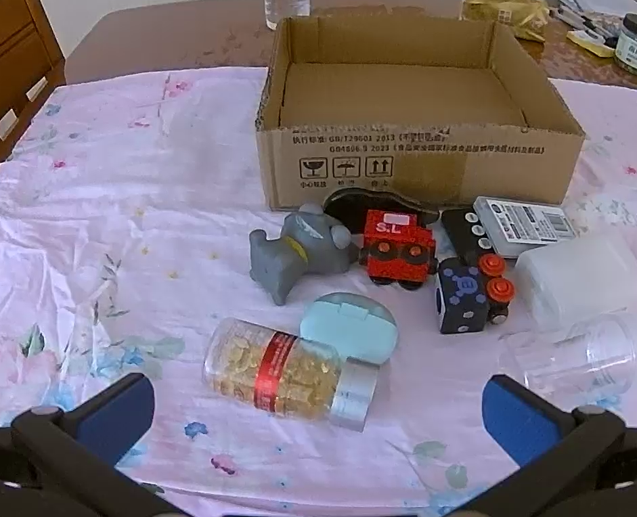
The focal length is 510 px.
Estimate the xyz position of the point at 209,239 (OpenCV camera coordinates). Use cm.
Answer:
(-8.2, -1.4, 37.6)

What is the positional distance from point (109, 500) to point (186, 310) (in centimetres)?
27.6

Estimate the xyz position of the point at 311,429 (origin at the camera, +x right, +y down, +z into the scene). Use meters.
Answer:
(-0.004, 0.097, 0.276)

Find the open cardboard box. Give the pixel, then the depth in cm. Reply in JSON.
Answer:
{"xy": [413, 160], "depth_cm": 35.9}

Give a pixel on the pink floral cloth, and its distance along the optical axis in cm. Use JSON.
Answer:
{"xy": [68, 238], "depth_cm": 37.5}

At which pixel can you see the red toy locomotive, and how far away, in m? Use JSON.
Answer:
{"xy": [398, 248], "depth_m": 0.335}

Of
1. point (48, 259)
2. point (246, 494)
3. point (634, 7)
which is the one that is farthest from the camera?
point (634, 7)

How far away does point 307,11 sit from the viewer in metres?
0.638

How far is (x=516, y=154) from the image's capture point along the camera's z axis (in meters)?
0.353

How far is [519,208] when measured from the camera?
368mm

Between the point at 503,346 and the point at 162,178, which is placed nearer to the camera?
the point at 503,346

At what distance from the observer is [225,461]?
263mm

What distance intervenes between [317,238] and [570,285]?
16.9 cm

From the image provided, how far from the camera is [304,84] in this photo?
0.512 metres

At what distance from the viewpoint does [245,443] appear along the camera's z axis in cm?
27.1

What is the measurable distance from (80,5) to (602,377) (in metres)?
1.605

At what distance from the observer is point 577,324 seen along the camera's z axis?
11.34 inches

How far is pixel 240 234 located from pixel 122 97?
0.271 metres

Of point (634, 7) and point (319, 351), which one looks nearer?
point (319, 351)

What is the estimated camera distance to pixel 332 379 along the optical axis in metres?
0.255
